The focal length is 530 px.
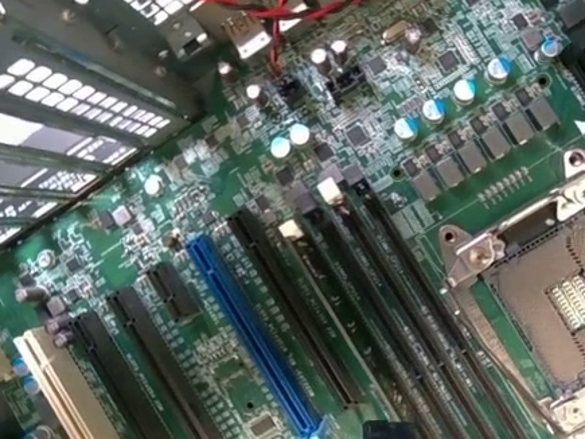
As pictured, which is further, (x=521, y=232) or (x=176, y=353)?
(x=176, y=353)

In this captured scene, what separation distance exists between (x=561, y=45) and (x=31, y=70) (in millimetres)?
181

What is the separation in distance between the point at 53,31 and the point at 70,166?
0.077m

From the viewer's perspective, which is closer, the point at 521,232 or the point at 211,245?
the point at 521,232

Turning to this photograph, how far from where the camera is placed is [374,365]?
0.209m

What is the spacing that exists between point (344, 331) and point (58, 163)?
0.124 m

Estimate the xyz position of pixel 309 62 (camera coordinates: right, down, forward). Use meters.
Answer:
(0.008, -0.064, 0.218)

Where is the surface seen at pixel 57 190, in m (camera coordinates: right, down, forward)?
(-0.094, -0.011, 0.222)

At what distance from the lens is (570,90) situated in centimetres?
19.6

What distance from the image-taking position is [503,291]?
0.200 metres

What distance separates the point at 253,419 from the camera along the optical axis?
223 millimetres

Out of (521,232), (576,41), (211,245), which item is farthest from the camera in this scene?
(211,245)

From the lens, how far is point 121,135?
0.204 metres

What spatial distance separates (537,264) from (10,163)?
190 millimetres

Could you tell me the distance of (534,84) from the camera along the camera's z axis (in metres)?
0.199

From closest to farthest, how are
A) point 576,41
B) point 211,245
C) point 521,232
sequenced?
point 576,41, point 521,232, point 211,245

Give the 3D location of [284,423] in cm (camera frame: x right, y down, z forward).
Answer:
(-0.3, 8.6, 22.1)

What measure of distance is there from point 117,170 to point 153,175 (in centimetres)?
1.6

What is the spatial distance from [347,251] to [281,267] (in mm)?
27

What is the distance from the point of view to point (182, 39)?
0.201 metres

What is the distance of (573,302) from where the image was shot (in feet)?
0.643

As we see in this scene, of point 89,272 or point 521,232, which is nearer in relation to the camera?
point 521,232

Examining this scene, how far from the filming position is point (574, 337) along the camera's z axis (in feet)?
0.636
